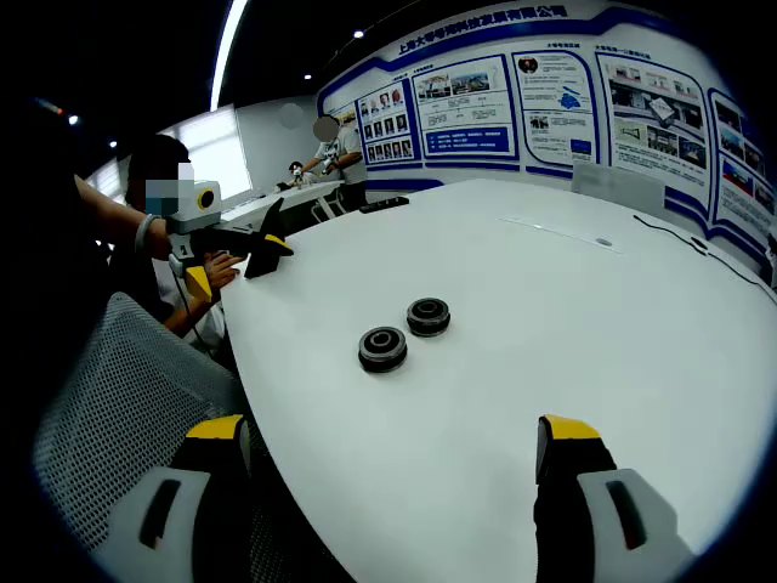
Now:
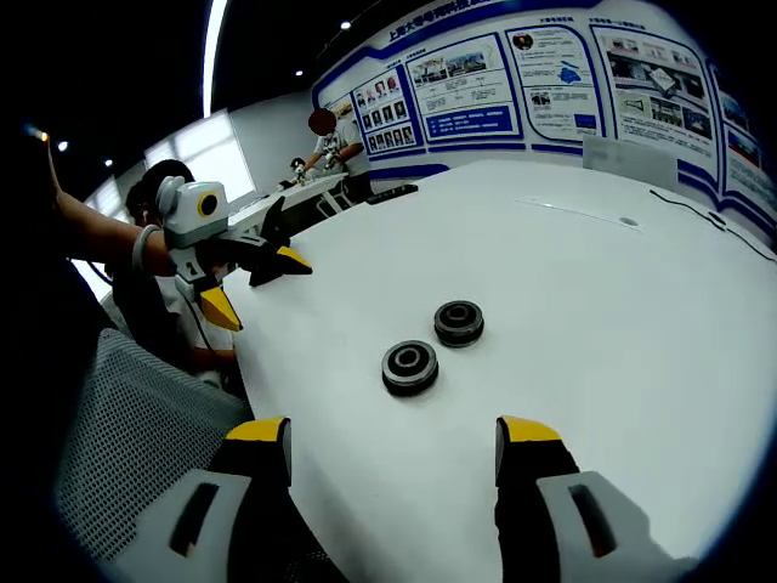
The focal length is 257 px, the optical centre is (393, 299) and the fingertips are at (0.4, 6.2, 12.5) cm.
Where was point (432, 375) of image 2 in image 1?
[400, 355]
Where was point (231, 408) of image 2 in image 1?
[221, 376]
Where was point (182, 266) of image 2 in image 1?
[177, 248]
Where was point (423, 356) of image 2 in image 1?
[394, 339]
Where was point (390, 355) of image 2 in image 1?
[366, 336]
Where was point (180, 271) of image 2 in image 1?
[174, 251]
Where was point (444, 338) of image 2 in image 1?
[415, 327]
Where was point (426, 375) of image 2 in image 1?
[395, 354]
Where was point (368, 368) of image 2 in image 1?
[346, 348]
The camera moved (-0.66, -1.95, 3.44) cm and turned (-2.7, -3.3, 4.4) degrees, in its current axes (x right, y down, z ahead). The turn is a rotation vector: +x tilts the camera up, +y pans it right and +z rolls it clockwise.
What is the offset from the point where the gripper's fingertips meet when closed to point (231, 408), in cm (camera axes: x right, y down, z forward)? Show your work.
In image 1: (221, 376)
Lens distortion: too large to triangulate
Estimated depth: about 19.1 cm
Right of the camera: about -15.2 cm
Down from the camera: about 10.2 cm
From the fingertips = (right, down, depth) - fingertips = (-15.2, 10.2, 19.1) - (0.4, 6.2, 12.5) = (-15.6, 4.0, 6.6) cm
Is that point where the fingertips would close? no
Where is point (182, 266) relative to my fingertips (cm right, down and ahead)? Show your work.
In image 1: (177, 248)
Lens distortion: too large to triangulate
Estimated depth: about 20.0 cm
Right of the camera: about -22.0 cm
Down from the camera: about -3.5 cm
From the fingertips = (right, down, depth) - fingertips = (-22.0, -3.5, 20.0) - (0.4, 6.2, 12.5) = (-22.4, -9.7, 7.5) cm
Is that point where the fingertips would close? no
